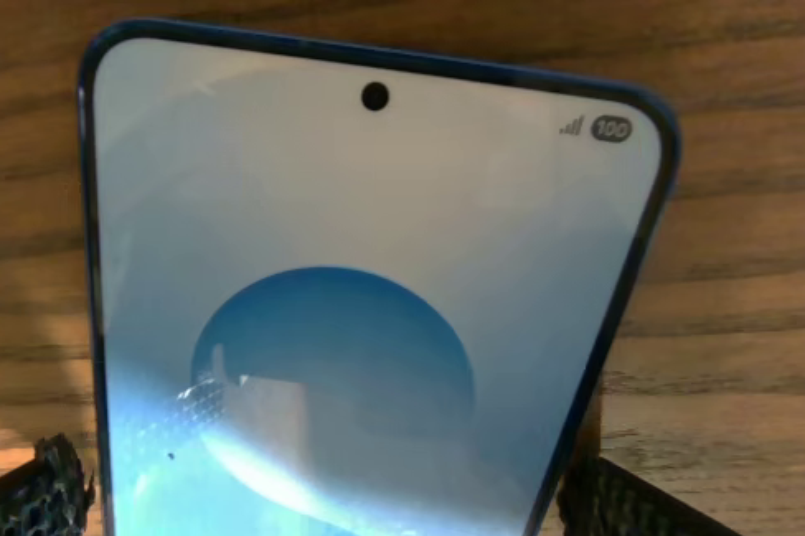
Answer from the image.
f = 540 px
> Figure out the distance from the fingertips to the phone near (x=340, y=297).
approx 0.038 m
